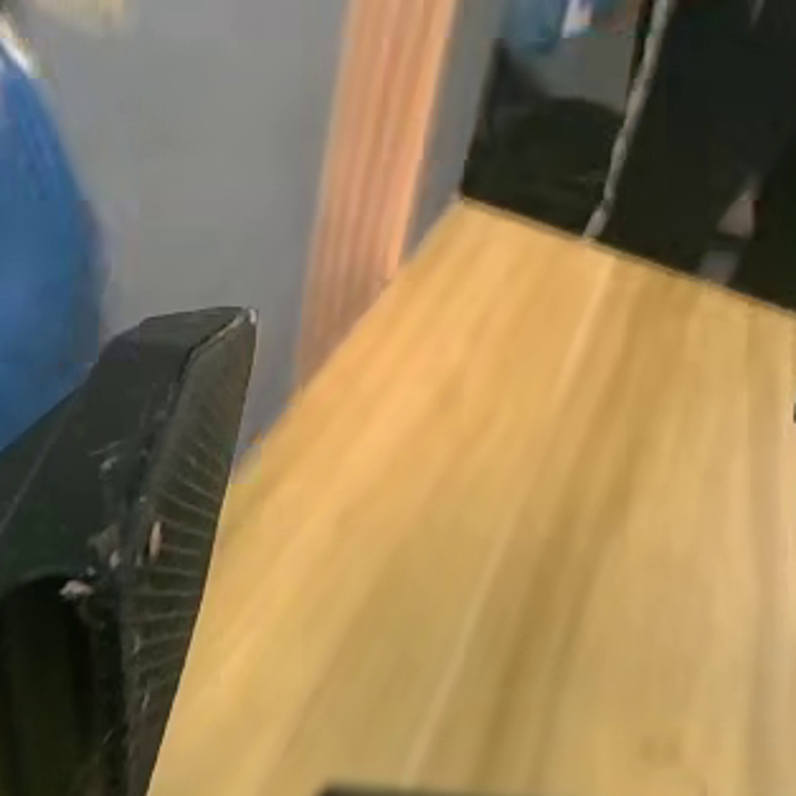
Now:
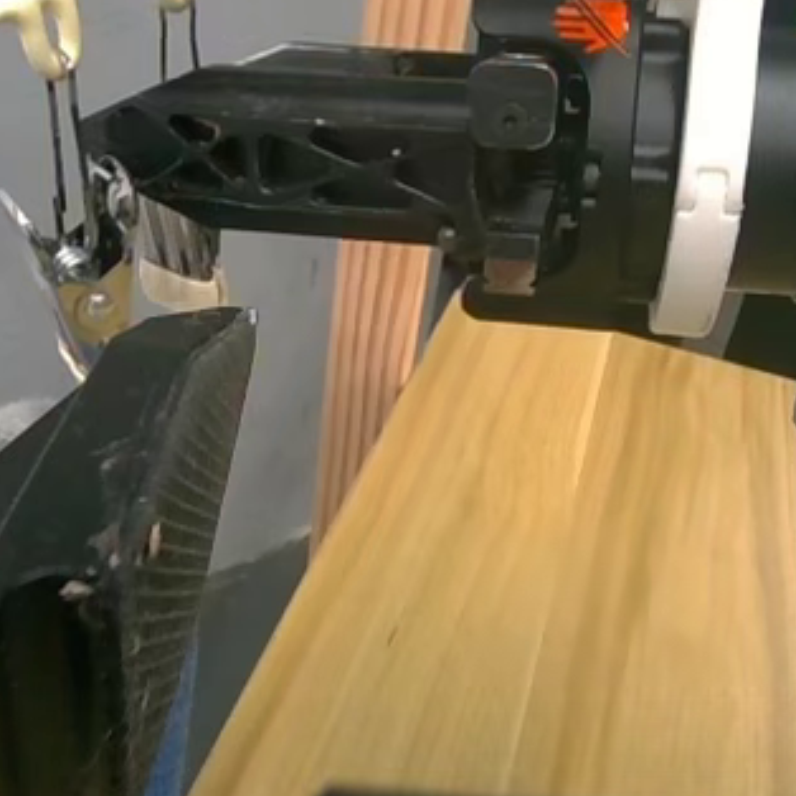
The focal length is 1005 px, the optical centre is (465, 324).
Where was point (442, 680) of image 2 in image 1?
[395, 570]
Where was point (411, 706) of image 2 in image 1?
[359, 592]
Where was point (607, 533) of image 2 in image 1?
[591, 444]
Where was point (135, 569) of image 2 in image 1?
on the gripper
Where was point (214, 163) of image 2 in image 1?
moved
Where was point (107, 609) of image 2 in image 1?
on the gripper
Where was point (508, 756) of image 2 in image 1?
[458, 654]
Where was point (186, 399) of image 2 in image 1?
on the gripper
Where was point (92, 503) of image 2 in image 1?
on the gripper
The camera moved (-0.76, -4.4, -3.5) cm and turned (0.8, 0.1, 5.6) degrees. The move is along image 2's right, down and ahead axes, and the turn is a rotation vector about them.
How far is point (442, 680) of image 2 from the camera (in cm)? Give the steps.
Match in image 1: (395, 570)
Lens distortion: small
Corrected for the turn = (395, 570) rotated by (-0.8, -0.1, -5.6) degrees = (418, 591)
Parallax in y = 591 − 680 = -89 px
Pixels from centre = 591 − 324 = 267 px
Depth = (focal length × move down − pixels from centre × move ahead) ÷ parallax = (1005 × (-4.4) − 267 × (-3.5)) ÷ (-89) = (-4422 − (-934.5)) ÷ (-89) = -3487.5 ÷ (-89) = 39.2 cm
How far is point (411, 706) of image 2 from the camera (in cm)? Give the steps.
Match in image 1: (359, 592)
Lens distortion: small
Corrected for the turn = (359, 592) rotated by (-0.8, -0.1, -5.6) degrees = (384, 616)
Parallax in y = 616 − 706 = -90 px
Pixels from centre = 616 − 324 = 292 px
Depth = (focal length × move down − pixels from centre × move ahead) ÷ parallax = (1005 × (-4.4) − 292 × (-3.5)) ÷ (-90) = (-4422 − (-1022)) ÷ (-90) = -3400 ÷ (-90) = 37.8 cm
